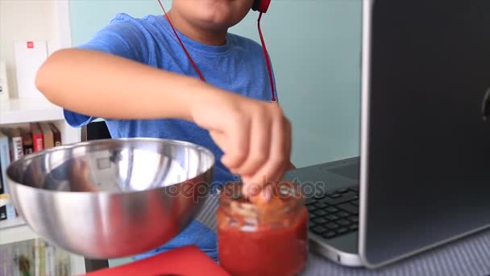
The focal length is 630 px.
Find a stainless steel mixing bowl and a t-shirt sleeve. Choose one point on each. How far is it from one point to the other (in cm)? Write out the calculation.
Stainless steel mixing bowl: pixel (111, 193), depth ~ 61.9 cm
T-shirt sleeve: pixel (116, 44), depth ~ 93.3 cm
Gap across the image ~ 20.2 cm
Depth gap = 93.3 - 61.9 = 31.4 cm
Distance = sqrt(gap across the image**2 + depth gap**2) = sqrt(20.2**2 + 31.4**2) = 37.3 cm
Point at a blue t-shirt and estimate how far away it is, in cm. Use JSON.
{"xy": [171, 57], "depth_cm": 107.9}
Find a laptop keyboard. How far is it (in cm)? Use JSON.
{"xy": [334, 212], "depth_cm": 81.2}
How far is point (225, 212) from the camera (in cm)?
70.4
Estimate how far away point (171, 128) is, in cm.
104.8
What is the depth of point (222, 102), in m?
0.66
